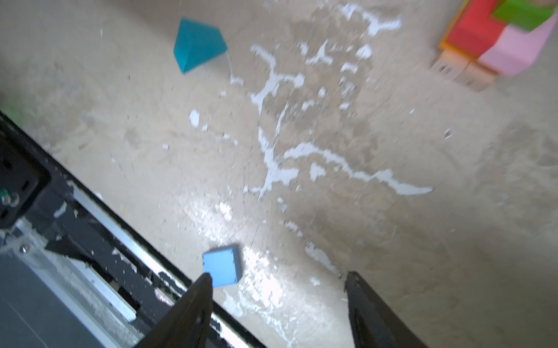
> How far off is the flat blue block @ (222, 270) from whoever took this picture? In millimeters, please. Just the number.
179
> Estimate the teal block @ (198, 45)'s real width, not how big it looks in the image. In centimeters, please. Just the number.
5.4
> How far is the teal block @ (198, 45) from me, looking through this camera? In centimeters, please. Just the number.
19.7
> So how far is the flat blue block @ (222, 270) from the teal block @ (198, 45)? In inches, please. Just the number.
8.1
